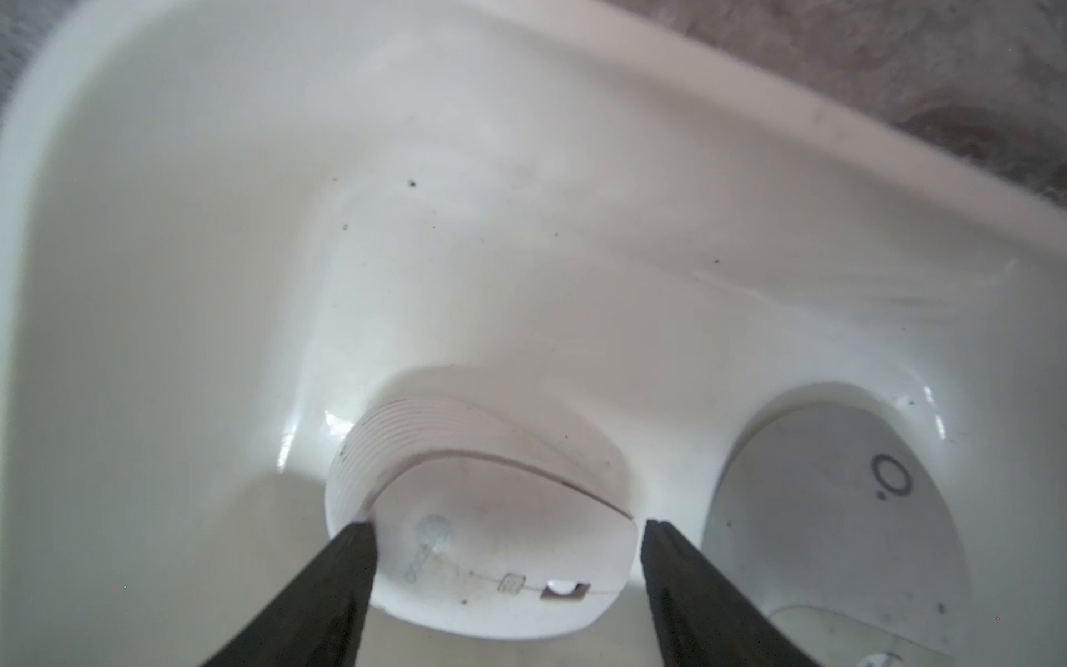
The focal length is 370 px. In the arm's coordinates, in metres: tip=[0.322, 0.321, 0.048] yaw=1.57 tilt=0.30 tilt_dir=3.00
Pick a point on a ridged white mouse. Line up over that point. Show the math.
Ridged white mouse: at (492, 478)
Going straight down, the gripper lands at: (514, 530)
Gap right in the image ≈ -0.006 m
Gap up in the image ≈ 0.010 m
Image right, in the arm's axes = (cos(yaw), sin(yaw)) = (cos(1.57), sin(1.57)) = (0.001, 1.000)
Image up, in the arm's axes = (-sin(yaw), cos(yaw)) = (-1.000, 0.001)
Move = gap right × image right + gap up × image up = -0.006 × (0.001, 1.000) + 0.010 × (-1.000, 0.001) = (-0.010, -0.006) m
Target = tip + move = (0.322, 0.321) + (-0.010, -0.006) = (0.312, 0.315) m
Distance to move = √((-0.010)² + (-0.006)²) = 0.012 m
Lined up already (within 0.02 m)? 0.012 < 0.02, so yes
